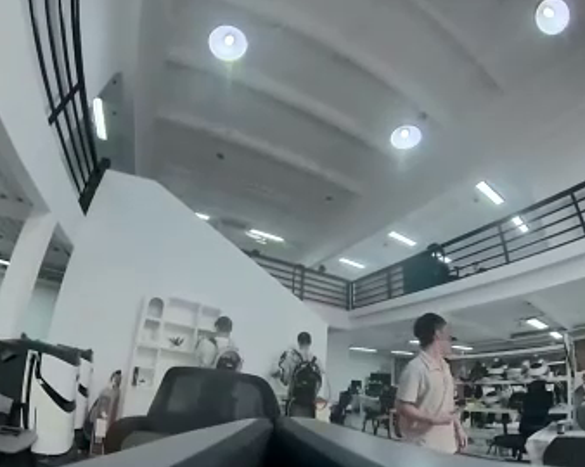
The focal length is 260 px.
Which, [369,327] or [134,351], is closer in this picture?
[134,351]

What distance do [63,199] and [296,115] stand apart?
4.652 metres

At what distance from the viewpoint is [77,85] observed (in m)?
2.279

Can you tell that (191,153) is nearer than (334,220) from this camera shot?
Yes

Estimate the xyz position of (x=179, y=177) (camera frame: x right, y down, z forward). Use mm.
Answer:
(-2991, -1584, 6729)

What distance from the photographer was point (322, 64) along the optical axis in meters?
4.710

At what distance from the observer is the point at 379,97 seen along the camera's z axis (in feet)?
16.767

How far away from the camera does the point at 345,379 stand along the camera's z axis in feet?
18.422

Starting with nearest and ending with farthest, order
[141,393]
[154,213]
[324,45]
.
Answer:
[141,393]
[154,213]
[324,45]

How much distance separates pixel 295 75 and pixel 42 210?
475.5 cm

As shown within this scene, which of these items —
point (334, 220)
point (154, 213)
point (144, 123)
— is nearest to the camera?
point (154, 213)

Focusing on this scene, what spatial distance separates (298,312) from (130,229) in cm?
285.3

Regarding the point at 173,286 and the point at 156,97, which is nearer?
the point at 173,286

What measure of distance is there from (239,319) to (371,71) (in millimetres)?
4949

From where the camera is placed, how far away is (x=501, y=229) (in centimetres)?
413.2

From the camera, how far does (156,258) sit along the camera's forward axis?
335.5 centimetres

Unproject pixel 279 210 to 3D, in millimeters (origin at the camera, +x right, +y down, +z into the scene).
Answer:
(-367, -679, 7586)

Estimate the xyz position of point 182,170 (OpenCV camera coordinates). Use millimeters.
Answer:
(-2824, -1724, 6576)

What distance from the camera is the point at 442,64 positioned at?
4.302 metres

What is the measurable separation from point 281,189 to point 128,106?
4.077 m

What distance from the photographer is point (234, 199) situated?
7.334m

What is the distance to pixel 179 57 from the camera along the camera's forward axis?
4.553 metres

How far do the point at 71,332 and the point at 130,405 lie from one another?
1.190 metres
